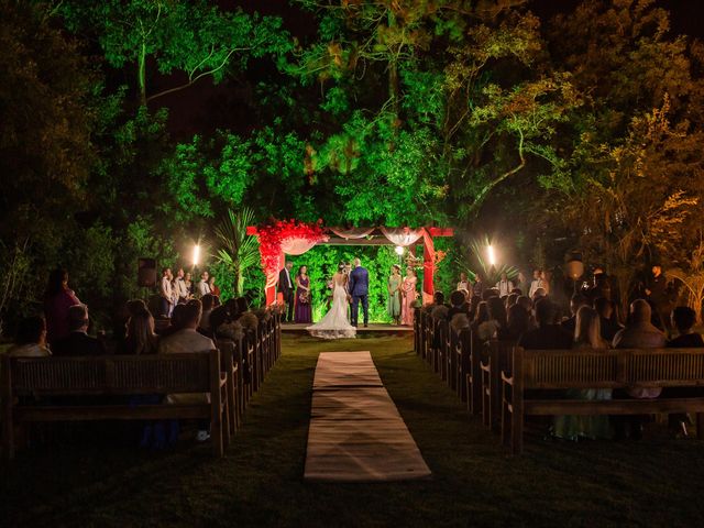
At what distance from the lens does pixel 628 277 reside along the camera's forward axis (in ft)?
72.9

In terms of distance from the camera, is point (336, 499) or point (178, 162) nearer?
point (336, 499)

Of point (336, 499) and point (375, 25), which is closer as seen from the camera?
point (336, 499)

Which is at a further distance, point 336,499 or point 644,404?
point 644,404

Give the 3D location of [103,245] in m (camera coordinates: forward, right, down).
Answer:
(21.55, -6.74, -0.49)

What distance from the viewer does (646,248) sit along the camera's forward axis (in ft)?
78.2

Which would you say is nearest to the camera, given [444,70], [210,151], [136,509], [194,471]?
[136,509]

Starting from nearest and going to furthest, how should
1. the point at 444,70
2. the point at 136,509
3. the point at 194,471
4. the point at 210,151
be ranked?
the point at 136,509 → the point at 194,471 → the point at 444,70 → the point at 210,151

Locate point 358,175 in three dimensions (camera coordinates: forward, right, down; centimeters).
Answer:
(2558, 20, -285)

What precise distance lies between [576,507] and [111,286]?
62.5 feet

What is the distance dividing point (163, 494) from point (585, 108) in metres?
21.4

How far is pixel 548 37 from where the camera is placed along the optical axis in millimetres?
26094

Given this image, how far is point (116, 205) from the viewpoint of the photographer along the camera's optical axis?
80.4ft

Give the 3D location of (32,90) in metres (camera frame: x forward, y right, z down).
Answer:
(15.34, -6.18, -3.35)

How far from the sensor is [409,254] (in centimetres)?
2289

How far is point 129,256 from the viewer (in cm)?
2323

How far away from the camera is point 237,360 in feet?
29.4

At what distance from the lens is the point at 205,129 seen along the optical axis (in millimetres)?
30719

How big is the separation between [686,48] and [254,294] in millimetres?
16429

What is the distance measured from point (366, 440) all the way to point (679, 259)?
62.6 ft

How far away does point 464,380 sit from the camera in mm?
9953

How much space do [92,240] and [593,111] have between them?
15.3 metres

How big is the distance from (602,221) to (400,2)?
8.78 meters
